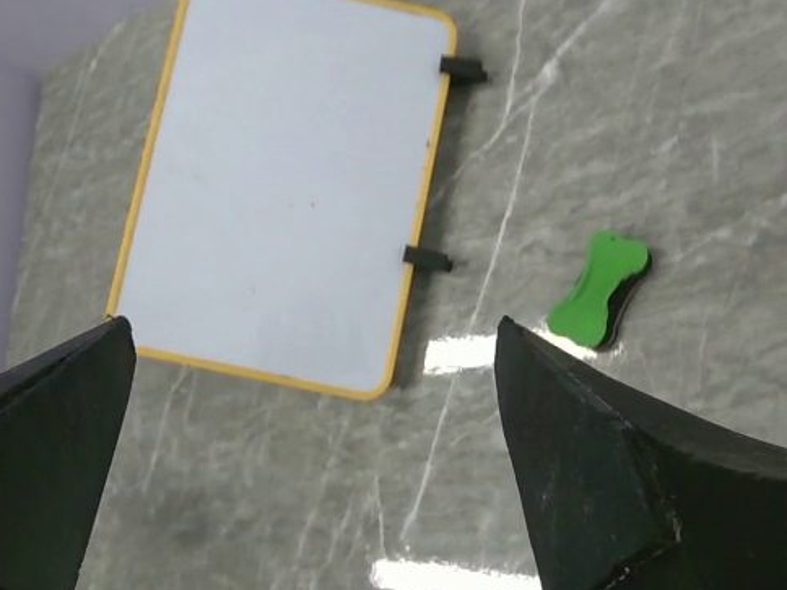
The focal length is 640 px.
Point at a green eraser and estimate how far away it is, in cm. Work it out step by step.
Location: (597, 291)
Endpoints: (574, 341), (626, 236)
Span in the image = √((626 − 574)² + (341 − 236)²) = 117 px
True span ≈ 7.2 cm
Depth = focal length × true span / span in the image = 640 × 7.2 / 117 = 39.4 cm
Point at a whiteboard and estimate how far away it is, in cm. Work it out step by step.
Location: (288, 213)
Endpoints: (144, 152), (425, 211)
Span in the image = √((425 − 144)² + (211 − 152)²) = 287 px
True span ≈ 21.4 cm
Depth = focal length × true span / span in the image = 640 × 21.4 / 287 = 47.7 cm
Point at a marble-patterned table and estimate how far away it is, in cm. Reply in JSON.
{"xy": [646, 67], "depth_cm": 42.3}
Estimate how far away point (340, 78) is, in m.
0.483
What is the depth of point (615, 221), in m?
0.414
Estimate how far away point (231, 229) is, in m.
0.468
